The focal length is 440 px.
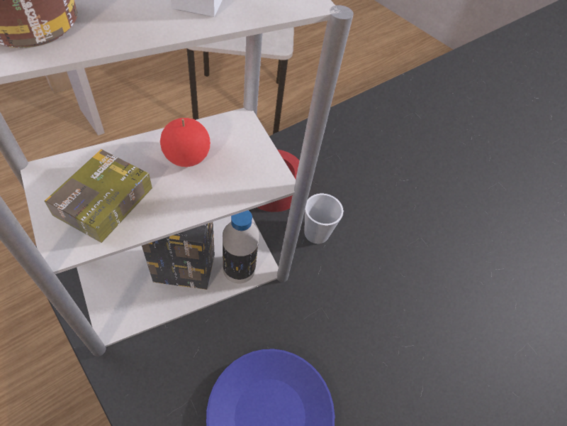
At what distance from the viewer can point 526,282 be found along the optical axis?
2.641 ft

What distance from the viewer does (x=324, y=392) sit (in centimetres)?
63.9

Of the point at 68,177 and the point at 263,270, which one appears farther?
the point at 263,270

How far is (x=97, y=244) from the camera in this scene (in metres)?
0.488

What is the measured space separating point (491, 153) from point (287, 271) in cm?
57.0

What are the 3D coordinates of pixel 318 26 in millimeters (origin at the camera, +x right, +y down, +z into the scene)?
(213, -1128, 2698)

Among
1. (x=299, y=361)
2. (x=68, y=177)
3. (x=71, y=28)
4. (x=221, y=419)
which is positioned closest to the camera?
(x=71, y=28)

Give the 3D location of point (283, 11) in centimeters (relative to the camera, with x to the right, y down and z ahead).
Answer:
(0.0, -16.2, 35.7)

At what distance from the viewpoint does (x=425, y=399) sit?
0.670 metres

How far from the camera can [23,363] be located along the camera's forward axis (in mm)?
1447

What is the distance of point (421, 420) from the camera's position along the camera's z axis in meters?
0.652

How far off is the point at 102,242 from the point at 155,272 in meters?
0.214

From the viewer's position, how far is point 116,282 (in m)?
0.719

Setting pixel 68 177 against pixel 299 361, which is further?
pixel 299 361

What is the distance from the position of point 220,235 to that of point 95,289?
0.220m

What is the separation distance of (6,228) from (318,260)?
1.678ft

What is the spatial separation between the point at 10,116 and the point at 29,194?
6.071 ft

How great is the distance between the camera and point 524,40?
49.53 inches

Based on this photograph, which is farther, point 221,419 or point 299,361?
point 299,361

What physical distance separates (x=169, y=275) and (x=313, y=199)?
27.2 centimetres

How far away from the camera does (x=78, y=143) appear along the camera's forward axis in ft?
6.528

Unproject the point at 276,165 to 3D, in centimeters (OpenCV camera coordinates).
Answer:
(-1.0, -6.2, 58.0)

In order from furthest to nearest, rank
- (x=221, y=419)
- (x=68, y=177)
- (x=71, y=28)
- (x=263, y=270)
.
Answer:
(x=263, y=270) → (x=221, y=419) → (x=68, y=177) → (x=71, y=28)
